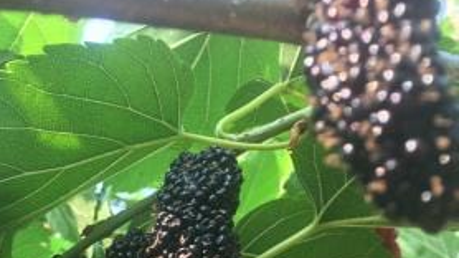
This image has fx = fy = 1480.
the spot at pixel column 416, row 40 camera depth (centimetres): 21
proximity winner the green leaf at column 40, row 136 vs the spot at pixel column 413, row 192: spot at pixel column 413, row 192
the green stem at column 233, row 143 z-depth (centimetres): 30
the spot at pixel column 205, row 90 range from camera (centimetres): 37
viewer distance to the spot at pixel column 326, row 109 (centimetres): 21
